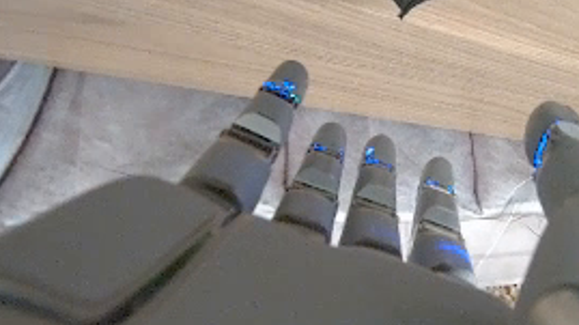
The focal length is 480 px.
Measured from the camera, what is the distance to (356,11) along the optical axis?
0.266 meters

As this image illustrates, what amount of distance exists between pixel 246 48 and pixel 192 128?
0.372 feet

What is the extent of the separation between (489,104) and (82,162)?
0.311 meters

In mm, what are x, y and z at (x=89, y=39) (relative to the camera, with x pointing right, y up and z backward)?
(-114, 70, -339)

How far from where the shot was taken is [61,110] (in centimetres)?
40.7

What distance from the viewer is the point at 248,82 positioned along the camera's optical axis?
1.254 ft

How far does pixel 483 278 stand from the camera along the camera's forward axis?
1.398ft

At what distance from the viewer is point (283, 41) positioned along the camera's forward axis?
1.018 feet

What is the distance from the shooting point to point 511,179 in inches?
17.81

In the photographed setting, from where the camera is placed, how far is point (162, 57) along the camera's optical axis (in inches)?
13.88

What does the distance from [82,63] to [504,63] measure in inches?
11.29

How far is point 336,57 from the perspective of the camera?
323 millimetres

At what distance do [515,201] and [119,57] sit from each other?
1.171 ft

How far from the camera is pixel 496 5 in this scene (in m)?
0.237

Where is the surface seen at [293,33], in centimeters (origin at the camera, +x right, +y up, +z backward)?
(0.5, 7.2, -29.8)

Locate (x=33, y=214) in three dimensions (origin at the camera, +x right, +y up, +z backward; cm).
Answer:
(-16.2, -3.1, -39.5)
